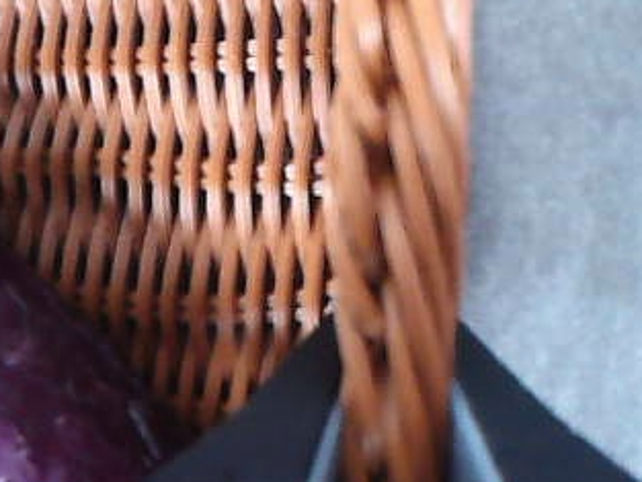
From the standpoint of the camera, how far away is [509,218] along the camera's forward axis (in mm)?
162

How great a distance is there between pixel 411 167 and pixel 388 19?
0.016m

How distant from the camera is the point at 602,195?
15.6 cm

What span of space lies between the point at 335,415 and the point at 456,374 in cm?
1.6

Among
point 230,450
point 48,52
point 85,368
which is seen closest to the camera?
point 230,450

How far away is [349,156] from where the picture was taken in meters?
0.101

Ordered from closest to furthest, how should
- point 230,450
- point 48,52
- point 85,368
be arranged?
point 230,450, point 85,368, point 48,52

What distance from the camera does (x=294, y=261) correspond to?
16.8cm

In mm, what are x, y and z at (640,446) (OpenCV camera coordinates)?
(55, 35, 159)

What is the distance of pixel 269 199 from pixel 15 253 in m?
0.045

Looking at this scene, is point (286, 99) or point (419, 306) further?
point (286, 99)

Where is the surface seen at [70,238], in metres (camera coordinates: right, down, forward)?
(-0.046, -0.001, 0.178)

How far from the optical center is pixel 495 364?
111 mm

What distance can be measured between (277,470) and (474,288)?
0.283 feet

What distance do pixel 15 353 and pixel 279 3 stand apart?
0.072 meters

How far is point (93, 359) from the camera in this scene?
0.519 feet

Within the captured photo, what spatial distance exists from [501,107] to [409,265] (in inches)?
2.74

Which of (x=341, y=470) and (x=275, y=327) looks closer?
(x=341, y=470)

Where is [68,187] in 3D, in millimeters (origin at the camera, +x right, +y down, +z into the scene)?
(-47, -10, 180)

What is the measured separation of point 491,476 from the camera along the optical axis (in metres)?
0.085

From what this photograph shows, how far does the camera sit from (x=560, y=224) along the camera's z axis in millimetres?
159

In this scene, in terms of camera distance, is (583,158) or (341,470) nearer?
(341,470)

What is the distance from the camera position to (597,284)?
0.158 m
